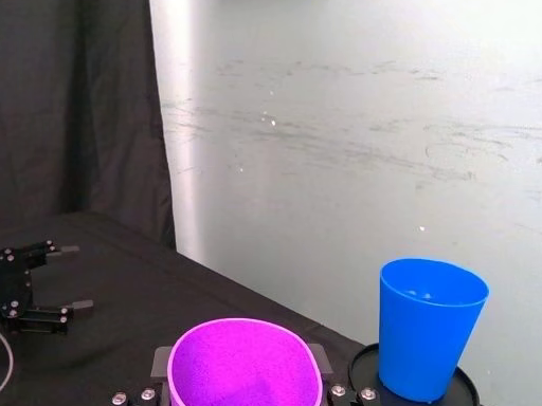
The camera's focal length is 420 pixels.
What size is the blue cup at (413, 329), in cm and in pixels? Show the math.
True span: about 9.5 cm
Opposite edges: (388, 387), (443, 262)
Apparent span = sqrt((443 - 388)^2 + (387 - 262)^2) = 137 px
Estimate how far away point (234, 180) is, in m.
0.969
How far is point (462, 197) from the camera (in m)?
0.626
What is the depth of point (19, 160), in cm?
80.5
